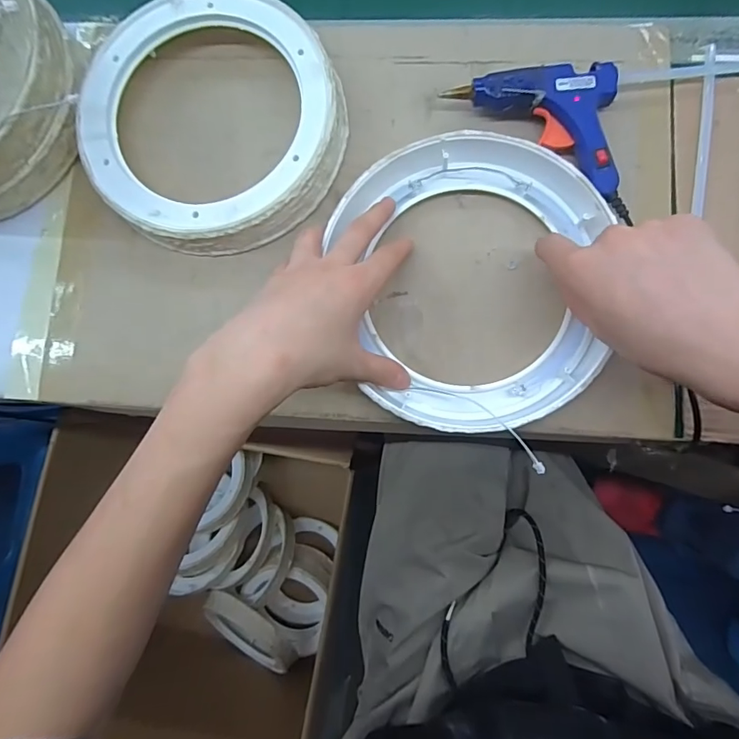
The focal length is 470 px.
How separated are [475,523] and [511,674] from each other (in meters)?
0.130

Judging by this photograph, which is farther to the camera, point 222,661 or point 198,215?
point 222,661

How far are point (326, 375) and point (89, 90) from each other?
0.315m

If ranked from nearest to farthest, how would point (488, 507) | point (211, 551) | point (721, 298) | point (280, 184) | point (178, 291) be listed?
1. point (721, 298)
2. point (280, 184)
3. point (178, 291)
4. point (488, 507)
5. point (211, 551)

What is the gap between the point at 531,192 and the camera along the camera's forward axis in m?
0.347

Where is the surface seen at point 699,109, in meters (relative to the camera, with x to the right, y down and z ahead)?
(0.257, -0.203, 0.348)

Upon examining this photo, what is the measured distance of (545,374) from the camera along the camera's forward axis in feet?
1.124

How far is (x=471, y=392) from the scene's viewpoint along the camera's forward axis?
345 mm

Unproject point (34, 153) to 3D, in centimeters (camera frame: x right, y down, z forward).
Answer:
(-26.2, -16.9, 37.4)

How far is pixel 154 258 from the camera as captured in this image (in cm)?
39.5

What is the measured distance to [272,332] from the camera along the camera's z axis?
25.5 cm

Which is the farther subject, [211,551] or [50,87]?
[211,551]

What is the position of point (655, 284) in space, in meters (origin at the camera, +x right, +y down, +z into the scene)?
(0.153, -0.046, 0.243)

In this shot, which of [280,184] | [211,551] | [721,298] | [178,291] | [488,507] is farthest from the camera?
[211,551]

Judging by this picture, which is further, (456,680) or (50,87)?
(456,680)

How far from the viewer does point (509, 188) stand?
35.4 centimetres

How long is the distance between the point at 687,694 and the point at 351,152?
522 mm

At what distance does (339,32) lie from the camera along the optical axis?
15.47 inches

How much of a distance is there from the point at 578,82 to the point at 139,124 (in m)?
0.357

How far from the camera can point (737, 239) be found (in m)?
0.337

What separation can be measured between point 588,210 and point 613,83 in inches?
4.19

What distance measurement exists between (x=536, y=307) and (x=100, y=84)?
0.387m

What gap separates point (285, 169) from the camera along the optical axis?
0.355 metres
